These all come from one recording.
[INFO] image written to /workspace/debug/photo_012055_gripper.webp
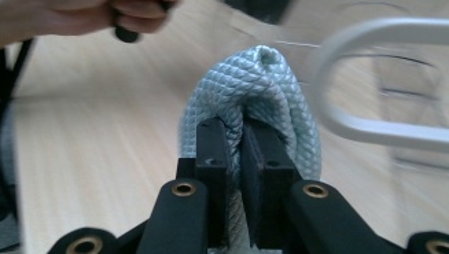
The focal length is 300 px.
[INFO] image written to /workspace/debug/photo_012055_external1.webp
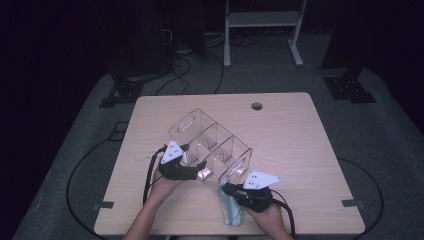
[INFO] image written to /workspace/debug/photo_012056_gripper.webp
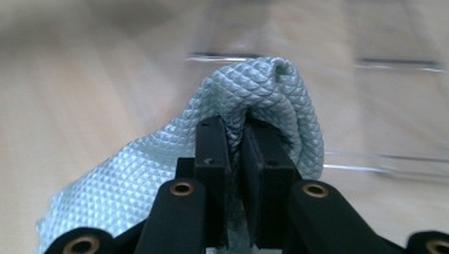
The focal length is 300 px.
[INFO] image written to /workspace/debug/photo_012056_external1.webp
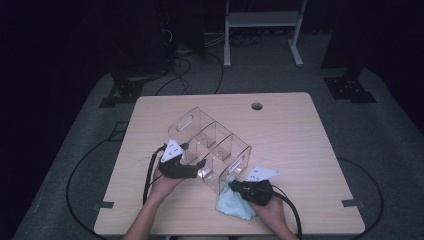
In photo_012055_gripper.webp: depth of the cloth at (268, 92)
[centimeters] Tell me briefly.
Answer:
9 cm.
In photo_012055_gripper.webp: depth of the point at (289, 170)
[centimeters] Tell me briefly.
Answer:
The camera is 7 cm from the point at (289, 170).
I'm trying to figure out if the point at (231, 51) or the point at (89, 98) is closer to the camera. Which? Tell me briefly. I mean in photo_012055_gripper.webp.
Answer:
Should be the point at (89, 98).
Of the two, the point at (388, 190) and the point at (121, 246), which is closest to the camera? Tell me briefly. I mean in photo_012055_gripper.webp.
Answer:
That would be the point at (121, 246).
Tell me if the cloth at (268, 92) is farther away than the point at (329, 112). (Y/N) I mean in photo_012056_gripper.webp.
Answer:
N
